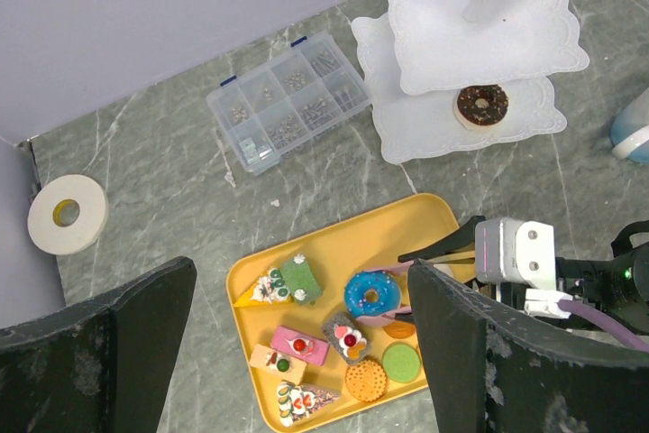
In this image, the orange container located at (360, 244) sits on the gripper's right.
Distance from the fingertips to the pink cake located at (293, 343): 32.5 centimetres.
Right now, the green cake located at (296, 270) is 32.2 centimetres from the gripper tips.
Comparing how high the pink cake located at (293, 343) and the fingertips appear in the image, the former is lower.
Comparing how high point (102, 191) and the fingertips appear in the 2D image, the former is higher.
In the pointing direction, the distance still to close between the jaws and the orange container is 21.9 centimetres.
